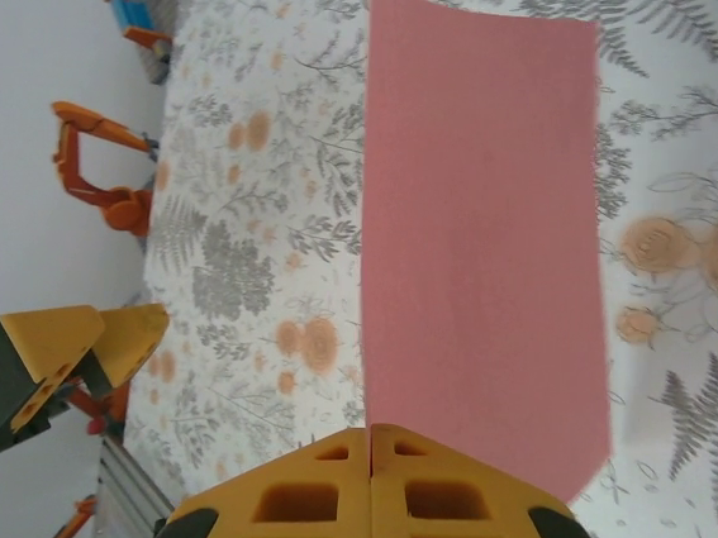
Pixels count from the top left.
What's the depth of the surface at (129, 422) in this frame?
68.0 centimeters

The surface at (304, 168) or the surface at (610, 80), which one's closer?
the surface at (610, 80)

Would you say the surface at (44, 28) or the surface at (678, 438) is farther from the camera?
the surface at (44, 28)

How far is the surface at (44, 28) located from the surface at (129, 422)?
50.9 centimeters

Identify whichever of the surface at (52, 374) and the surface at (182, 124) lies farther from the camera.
the surface at (182, 124)

